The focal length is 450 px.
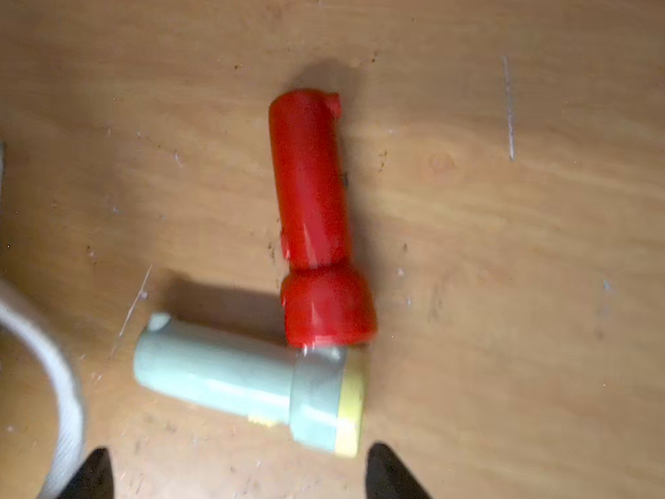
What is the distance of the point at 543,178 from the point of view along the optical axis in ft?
0.842

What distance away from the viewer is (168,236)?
25.5 centimetres

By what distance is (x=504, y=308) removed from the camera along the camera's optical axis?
254 millimetres

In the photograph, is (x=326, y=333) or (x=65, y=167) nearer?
(x=326, y=333)

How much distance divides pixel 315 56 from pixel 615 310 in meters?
0.190

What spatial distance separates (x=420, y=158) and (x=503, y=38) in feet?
0.237

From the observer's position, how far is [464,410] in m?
0.252

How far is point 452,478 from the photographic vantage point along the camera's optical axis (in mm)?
251

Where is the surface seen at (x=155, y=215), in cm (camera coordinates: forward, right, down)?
(25.6, -10.8, -1.9)

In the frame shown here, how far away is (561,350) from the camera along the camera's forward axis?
253 millimetres

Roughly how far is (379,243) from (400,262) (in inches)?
0.55

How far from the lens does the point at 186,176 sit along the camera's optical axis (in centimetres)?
25.7

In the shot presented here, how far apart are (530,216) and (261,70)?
0.160 m

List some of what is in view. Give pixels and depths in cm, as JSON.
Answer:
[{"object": "loose red flashlight", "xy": [314, 208], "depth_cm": 22.3}, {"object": "loose mint flashlight", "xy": [231, 381], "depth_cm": 22.1}]

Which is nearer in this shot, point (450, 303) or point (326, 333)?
point (326, 333)

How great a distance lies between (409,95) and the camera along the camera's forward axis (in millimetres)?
258

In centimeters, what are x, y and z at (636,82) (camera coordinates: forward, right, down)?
(25.9, 14.3, -7.7)
